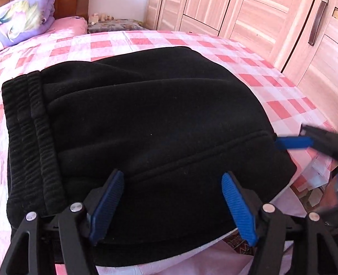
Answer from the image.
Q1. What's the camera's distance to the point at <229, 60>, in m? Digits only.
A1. 0.444

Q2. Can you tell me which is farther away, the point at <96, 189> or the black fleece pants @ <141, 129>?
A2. black fleece pants @ <141, 129>

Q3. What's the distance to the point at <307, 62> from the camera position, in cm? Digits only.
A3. 39.6

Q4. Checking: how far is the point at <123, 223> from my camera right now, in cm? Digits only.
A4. 9.4

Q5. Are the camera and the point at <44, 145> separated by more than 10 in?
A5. No

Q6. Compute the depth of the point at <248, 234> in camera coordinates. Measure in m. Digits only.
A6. 0.064

